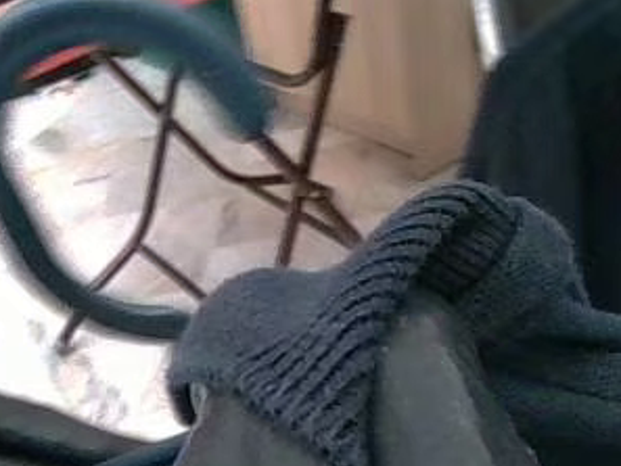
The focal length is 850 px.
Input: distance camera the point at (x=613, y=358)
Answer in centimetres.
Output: 11.2
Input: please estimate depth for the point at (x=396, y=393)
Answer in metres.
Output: 0.069
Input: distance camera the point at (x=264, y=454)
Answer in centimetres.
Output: 6.3
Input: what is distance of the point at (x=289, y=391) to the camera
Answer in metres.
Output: 0.068
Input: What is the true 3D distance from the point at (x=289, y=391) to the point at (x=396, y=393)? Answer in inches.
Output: 0.3
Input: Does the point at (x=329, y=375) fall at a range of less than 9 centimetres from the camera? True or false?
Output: true
